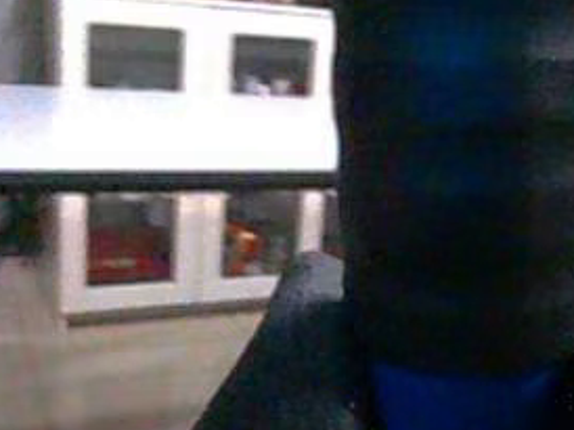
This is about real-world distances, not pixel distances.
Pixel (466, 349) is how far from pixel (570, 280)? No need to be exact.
The estimated distance from pixel (466, 349) to pixel (570, 280) is 0.01 m.
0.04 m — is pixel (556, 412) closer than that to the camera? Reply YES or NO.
NO.
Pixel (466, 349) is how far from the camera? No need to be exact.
From the viewpoint of this photo, pixel (466, 349) is 0.07 m away.
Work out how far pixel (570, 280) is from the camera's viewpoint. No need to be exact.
The distance between the lens and pixel (570, 280) is 0.07 m.
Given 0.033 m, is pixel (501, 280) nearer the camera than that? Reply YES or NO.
NO.
